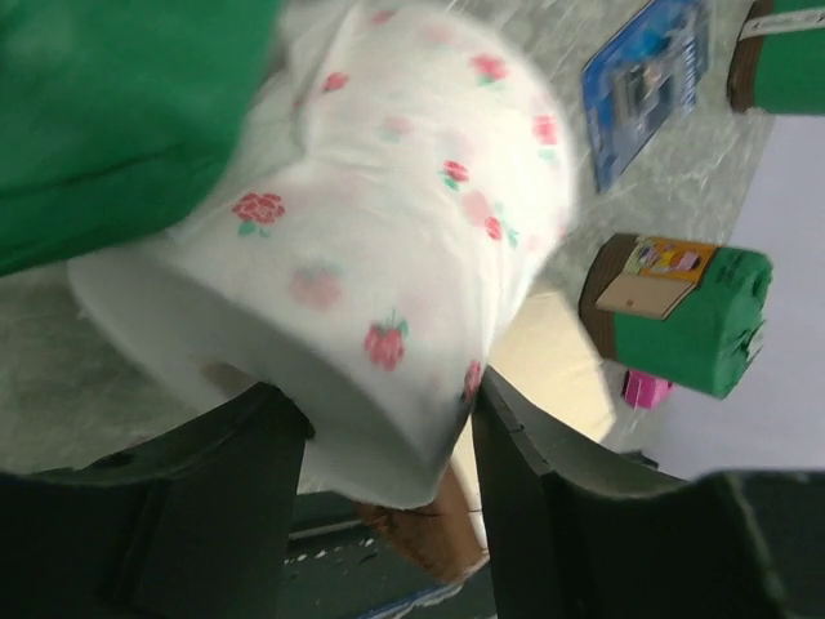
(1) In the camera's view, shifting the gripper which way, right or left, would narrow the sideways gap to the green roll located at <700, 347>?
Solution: right
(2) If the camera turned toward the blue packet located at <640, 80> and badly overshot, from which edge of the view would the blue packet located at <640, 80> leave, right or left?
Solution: left
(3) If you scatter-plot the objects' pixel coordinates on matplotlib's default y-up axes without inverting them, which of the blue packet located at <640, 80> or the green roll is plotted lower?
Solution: the blue packet
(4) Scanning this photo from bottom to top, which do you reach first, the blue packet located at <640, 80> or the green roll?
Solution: the green roll
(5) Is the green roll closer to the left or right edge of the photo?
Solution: right
